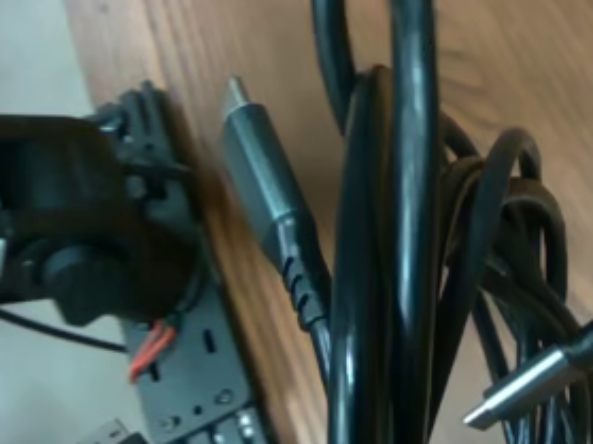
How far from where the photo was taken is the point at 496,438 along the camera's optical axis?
14.27 inches

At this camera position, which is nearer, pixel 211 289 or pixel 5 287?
pixel 5 287

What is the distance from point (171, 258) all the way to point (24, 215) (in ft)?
0.353

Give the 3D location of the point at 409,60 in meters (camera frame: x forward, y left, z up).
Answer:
(0.087, -0.015, 0.021)

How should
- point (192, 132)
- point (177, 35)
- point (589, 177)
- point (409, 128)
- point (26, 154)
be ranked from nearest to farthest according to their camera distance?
point (409, 128) → point (26, 154) → point (589, 177) → point (192, 132) → point (177, 35)

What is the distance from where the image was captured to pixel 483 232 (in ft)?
0.347

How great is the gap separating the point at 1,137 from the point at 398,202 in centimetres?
29.1

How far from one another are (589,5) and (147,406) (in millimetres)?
368

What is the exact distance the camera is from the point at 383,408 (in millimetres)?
77

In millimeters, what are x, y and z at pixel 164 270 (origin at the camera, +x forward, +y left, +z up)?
(407, 73, -28)

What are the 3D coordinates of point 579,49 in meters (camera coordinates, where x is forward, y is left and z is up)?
(0.409, -0.175, 0.107)

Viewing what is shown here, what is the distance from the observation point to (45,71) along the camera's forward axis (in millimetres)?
1897

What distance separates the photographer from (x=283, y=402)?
1.389 feet

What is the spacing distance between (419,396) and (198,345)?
359 millimetres

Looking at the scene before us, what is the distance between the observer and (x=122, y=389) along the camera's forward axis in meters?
1.500

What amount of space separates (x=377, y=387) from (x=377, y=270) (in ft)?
0.044

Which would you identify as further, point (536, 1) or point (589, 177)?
point (536, 1)

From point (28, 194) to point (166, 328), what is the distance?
139mm

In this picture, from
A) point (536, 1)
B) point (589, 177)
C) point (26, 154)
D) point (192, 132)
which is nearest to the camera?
point (26, 154)

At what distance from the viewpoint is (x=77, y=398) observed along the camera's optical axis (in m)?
1.543

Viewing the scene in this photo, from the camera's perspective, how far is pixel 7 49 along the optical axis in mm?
1984

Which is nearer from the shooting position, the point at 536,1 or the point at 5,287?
the point at 5,287

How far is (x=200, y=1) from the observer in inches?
21.76
